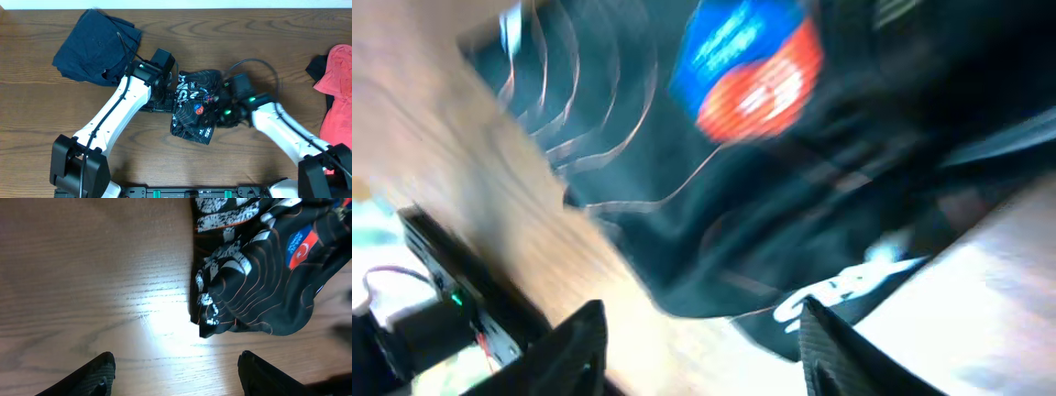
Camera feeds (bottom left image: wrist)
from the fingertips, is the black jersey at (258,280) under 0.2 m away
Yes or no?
Yes.
